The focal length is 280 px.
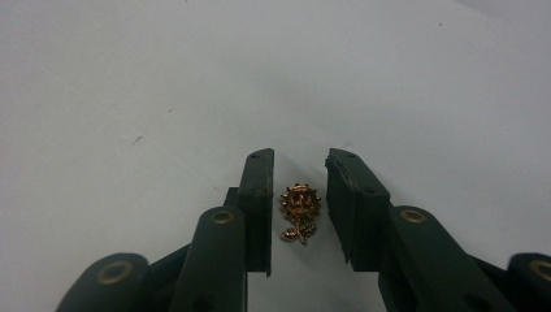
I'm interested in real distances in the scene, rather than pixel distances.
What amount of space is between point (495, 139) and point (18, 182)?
20.1 cm

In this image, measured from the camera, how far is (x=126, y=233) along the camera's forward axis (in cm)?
10.9

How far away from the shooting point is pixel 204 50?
139mm

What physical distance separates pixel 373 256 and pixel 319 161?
0.050 m

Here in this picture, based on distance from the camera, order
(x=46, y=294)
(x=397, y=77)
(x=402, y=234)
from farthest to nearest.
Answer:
(x=397, y=77), (x=46, y=294), (x=402, y=234)

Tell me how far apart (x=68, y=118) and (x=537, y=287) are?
166mm

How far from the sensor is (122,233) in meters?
0.109

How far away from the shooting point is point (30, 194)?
0.381 ft

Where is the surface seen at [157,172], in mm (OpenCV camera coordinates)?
(-49, 7, 118)

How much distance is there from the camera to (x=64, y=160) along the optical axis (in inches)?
4.76

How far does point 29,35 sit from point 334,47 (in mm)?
157

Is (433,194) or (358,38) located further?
(358,38)

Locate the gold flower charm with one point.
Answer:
(299, 209)

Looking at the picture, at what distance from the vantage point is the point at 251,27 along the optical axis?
0.466 feet

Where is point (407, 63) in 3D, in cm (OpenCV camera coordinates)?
(6.2, -4.3, 13.2)

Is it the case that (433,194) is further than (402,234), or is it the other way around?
(433,194)

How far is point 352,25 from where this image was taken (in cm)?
14.0

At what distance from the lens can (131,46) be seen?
0.141 metres
